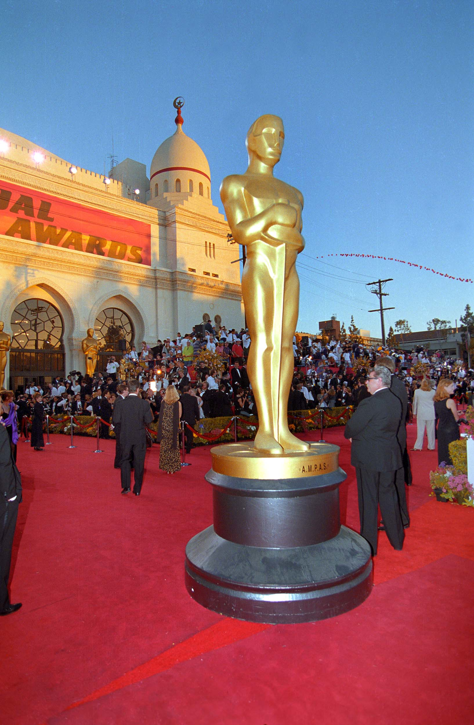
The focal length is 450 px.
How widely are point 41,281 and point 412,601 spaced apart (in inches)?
1077

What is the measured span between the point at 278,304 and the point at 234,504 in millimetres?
1753

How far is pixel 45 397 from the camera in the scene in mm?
20516

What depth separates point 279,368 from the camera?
4094mm

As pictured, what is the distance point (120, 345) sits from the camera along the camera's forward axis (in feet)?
88.8

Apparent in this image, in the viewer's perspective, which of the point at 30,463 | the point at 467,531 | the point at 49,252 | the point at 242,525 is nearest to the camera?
the point at 242,525

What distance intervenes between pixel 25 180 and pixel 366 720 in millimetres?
29902

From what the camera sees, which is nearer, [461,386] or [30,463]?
[30,463]

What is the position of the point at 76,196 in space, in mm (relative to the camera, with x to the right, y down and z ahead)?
(-10140, -10487, 28406)

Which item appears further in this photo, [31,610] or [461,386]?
[461,386]

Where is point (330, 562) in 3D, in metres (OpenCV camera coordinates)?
(0.71, 1.52, 3.42)

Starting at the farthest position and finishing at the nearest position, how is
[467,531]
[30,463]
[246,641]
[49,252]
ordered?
[49,252]
[30,463]
[467,531]
[246,641]

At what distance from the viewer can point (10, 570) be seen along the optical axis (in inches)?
169

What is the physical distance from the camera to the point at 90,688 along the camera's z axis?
101 inches

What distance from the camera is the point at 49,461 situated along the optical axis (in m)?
10.9

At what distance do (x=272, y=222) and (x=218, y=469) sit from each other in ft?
7.15

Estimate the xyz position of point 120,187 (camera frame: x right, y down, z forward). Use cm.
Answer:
(-896, -1346, 3459)

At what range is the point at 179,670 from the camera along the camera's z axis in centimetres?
269

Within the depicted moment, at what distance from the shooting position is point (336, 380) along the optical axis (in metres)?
19.6

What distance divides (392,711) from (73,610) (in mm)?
2362

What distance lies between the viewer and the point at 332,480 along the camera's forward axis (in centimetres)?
363

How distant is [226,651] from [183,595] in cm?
92

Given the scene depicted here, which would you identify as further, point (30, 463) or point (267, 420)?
point (30, 463)
